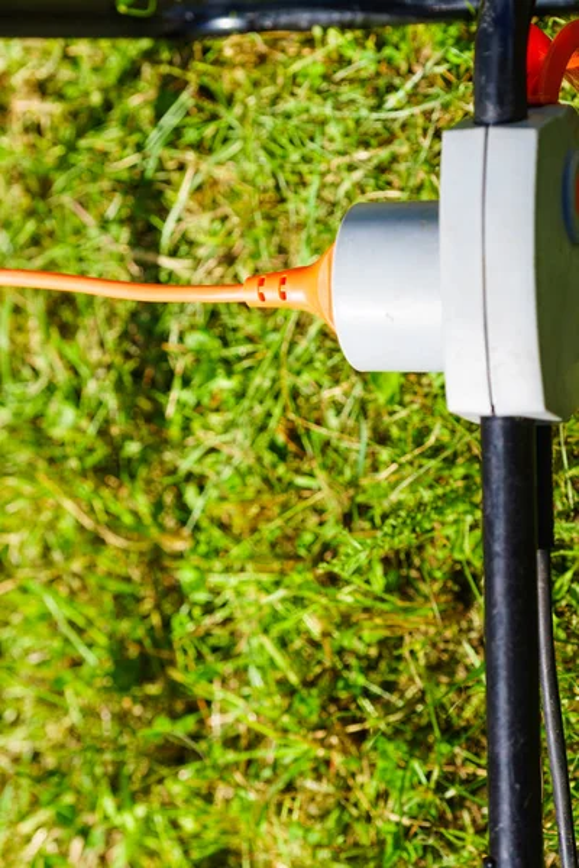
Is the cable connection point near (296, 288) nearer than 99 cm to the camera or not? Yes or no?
yes
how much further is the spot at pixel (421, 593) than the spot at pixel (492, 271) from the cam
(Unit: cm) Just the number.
31.6
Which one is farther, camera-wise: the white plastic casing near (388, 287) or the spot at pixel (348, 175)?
spot at pixel (348, 175)
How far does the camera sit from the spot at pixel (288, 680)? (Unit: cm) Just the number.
91.8
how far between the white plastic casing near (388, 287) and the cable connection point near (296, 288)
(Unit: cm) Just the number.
8.3
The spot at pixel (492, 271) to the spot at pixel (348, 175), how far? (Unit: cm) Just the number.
33.7
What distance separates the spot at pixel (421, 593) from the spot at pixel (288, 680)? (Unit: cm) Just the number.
9.2
